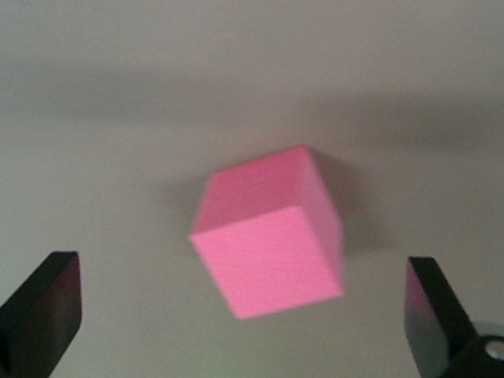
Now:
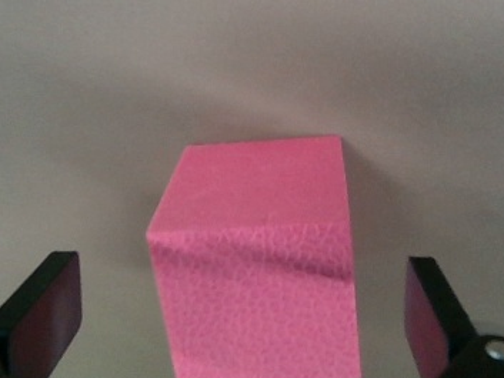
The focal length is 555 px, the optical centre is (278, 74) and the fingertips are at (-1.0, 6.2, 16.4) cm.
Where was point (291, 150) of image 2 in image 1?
[274, 163]
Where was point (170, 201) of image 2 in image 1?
[202, 214]
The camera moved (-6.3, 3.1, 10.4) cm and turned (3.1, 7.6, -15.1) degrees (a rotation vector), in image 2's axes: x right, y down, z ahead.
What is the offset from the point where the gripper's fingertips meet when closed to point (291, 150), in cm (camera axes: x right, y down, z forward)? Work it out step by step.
In image 1: (274, 163)
Lens distortion: small
With the camera's turn undone = (274, 163) rotated by (-3.1, -7.6, 15.1) degrees = (173, 181)
Disparity in x = 173 - 291 = -118 px
Pixels from centre = 173 - 278 = -105 px
Depth = (focal length · move right - pixels from centre · move ahead) / disparity = (555 · (-6.3) - (-105) · 10.4) / (-118) = (-3496.5 - (-1092)) / (-118) = -2404.5 / (-118) = 20.4 cm
Right of the camera = (x - centre x) · depth / focal length = (291 - 278) · 20.4 / 555 = 0.5 cm
Down from the camera = (y - centre y) · depth / focal length = (150 - 74) · 20.4 / 555 = 2.8 cm
From the fingertips = (right, down, depth) - fingertips = (0.5, 2.8, 20.4) - (-1.0, 6.2, 16.4) = (1.5, -3.4, 4.0) cm
Would closing now pinch that exact spot? no
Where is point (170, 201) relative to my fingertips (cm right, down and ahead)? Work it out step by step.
In image 1: (202, 214)
Lens distortion: small
With the camera's turn undone = (202, 214) rotated by (-3.1, -7.6, 15.1) degrees = (84, 215)
Disparity in x = 84 - 170 = -86 px
Pixels from centre = 84 - 278 = -194 px
Depth = (focal length · move right - pixels from centre · move ahead) / disparity = (555 · (-6.3) - (-194) · 10.4) / (-86) = (-3496.5 - (-2017.6)) / (-86) = -1478.9 / (-86) = 17.2 cm
Right of the camera = (x - centre x) · depth / focal length = (170 - 278) · 17.2 / 555 = -3.3 cm
Down from the camera = (y - centre y) · depth / focal length = (201 - 74) · 17.2 / 555 = 3.9 cm
From the fingertips = (right, down, depth) - fingertips = (-3.3, 3.9, 17.2) - (-1.0, 6.2, 16.4) = (-2.3, -2.3, 0.8) cm
Would closing now pinch that exact spot? no
